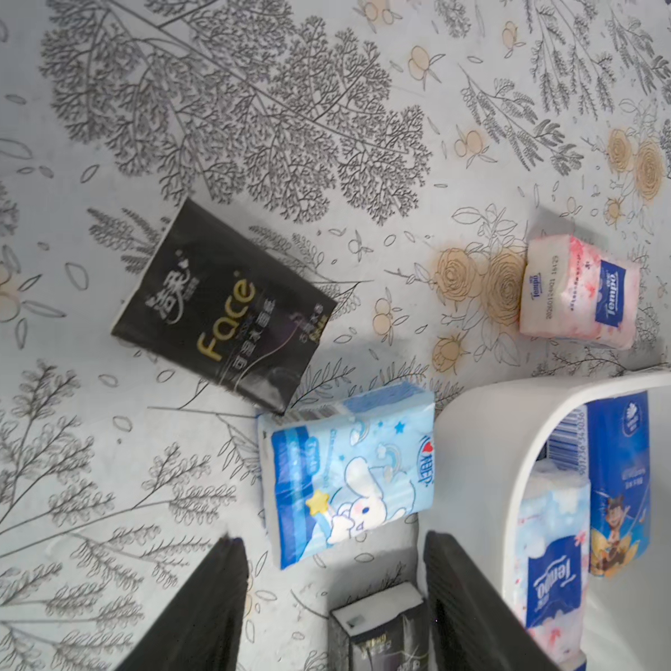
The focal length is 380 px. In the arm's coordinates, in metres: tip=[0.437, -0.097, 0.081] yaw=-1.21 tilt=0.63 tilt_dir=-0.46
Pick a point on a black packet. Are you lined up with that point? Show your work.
Black packet: at (221, 308)
Spot straight below the gripper: (269, 482)
Error right in the image ~ -0.017 m
Error up in the image ~ 0.058 m
Image right, in the arm's axes = (cos(yaw), sin(yaw)) = (cos(-1.21), sin(-1.21)) = (0.353, -0.936)
Image up, in the arm's axes = (-sin(yaw), cos(yaw)) = (0.936, 0.353)
Move = error right * image right + error up * image up = -0.017 * (0.353, -0.936) + 0.058 * (0.936, 0.353) = (0.048, 0.036) m
Target = tip + move = (0.437, -0.097) + (0.048, 0.036) = (0.485, -0.061) m
Distance to move = sqrt(0.048**2 + 0.036**2) = 0.060 m
Lined up (within 0.02 m)? 0.060 >= 0.02, so no
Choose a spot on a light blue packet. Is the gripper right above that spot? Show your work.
Light blue packet: at (343, 470)
Spot straight below the gripper: (269, 482)
Error right in the image ~ 0.027 m
Error up in the image ~ 0.001 m
Image right, in the arm's axes = (cos(yaw), sin(yaw)) = (cos(-1.21), sin(-1.21)) = (0.353, -0.936)
Image up, in the arm's axes = (-sin(yaw), cos(yaw)) = (0.936, 0.353)
Move = error right * image right + error up * image up = 0.027 * (0.353, -0.936) + 0.001 * (0.936, 0.353) = (0.010, -0.025) m
Target = tip + move = (0.437, -0.097) + (0.010, -0.025) = (0.447, -0.122) m
Distance to move = sqrt(0.010**2 + (-0.025)**2) = 0.027 m
Lined up (within 0.02 m)? 0.027 >= 0.02, so no
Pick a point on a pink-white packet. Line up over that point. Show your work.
Pink-white packet: at (576, 296)
Spot straight below the gripper: (269, 482)
Error right in the image ~ 0.168 m
Error up in the image ~ 0.064 m
Image right, in the arm's axes = (cos(yaw), sin(yaw)) = (cos(-1.21), sin(-1.21)) = (0.353, -0.936)
Image up, in the arm's axes = (-sin(yaw), cos(yaw)) = (0.936, 0.353)
Move = error right * image right + error up * image up = 0.168 * (0.353, -0.936) + 0.064 * (0.936, 0.353) = (0.119, -0.135) m
Target = tip + move = (0.437, -0.097) + (0.119, -0.135) = (0.556, -0.232) m
Distance to move = sqrt(0.119**2 + (-0.135)**2) = 0.180 m
Lined up to begin with (within 0.02 m)? 0.180 >= 0.02, so no
